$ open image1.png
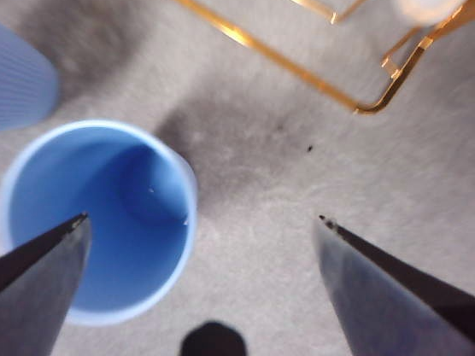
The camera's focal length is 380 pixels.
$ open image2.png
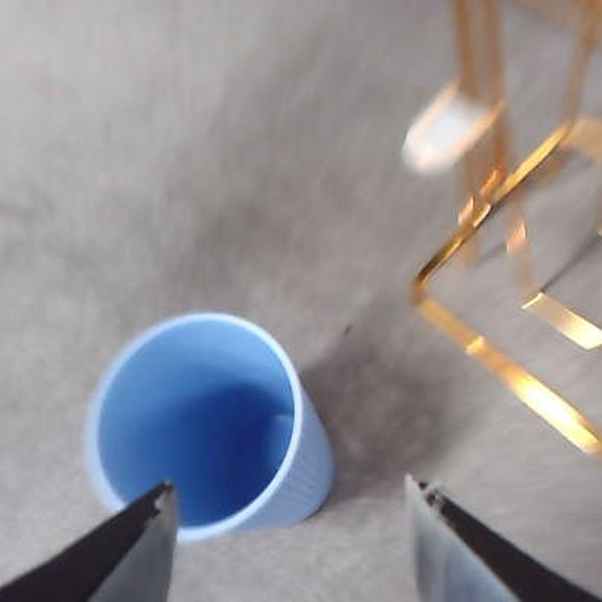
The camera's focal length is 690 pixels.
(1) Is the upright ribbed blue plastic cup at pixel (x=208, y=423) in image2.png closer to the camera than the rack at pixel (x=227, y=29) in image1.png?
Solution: nope
